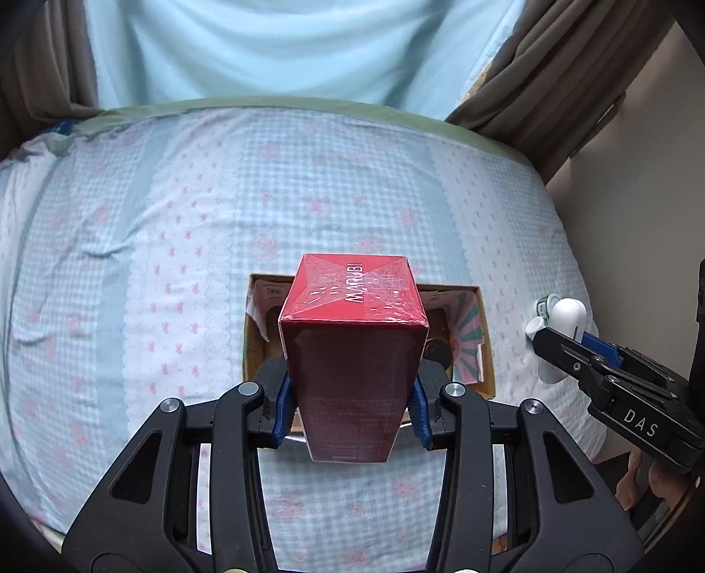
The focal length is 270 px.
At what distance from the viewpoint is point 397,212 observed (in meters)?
0.498

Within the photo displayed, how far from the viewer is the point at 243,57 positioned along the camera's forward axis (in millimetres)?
582

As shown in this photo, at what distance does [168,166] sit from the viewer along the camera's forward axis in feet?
1.342

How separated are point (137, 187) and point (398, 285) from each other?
0.536m

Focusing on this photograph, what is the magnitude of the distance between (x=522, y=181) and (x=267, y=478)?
0.922 m

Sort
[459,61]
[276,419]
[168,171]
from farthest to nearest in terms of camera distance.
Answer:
[459,61] > [168,171] > [276,419]

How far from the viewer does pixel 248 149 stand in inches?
18.44

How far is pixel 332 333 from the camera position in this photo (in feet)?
0.231

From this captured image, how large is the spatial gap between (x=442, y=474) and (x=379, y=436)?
0.377 meters

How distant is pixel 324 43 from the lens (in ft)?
1.941

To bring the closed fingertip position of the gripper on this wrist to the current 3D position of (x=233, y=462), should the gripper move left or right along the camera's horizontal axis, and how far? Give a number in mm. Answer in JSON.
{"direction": "left", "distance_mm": 26}

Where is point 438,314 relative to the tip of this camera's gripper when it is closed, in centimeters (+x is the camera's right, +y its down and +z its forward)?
(14.3, 3.9, 30.6)

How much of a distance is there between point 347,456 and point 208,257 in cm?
36.1

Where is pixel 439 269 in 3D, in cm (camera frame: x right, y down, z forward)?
(15.5, 0.0, 47.6)

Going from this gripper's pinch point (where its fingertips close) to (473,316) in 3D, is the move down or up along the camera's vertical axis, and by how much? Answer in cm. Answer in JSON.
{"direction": "down", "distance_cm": 3.3}

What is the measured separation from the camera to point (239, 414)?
6.3 centimetres

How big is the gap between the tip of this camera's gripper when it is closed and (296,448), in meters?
0.282

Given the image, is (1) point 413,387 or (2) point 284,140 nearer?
(1) point 413,387

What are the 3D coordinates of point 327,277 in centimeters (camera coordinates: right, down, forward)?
(-0.8, 0.2, 8.9)

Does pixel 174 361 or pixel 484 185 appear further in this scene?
pixel 484 185

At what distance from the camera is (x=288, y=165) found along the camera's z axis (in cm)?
47.7

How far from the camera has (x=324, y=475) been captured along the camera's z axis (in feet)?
0.978

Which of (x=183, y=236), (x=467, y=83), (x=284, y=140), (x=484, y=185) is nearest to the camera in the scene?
(x=183, y=236)

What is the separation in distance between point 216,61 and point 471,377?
1.010 m

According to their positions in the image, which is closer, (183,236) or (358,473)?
(358,473)

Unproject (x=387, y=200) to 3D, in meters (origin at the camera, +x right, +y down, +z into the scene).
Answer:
(0.066, -0.132, 0.503)

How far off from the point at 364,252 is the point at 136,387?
1.391 feet
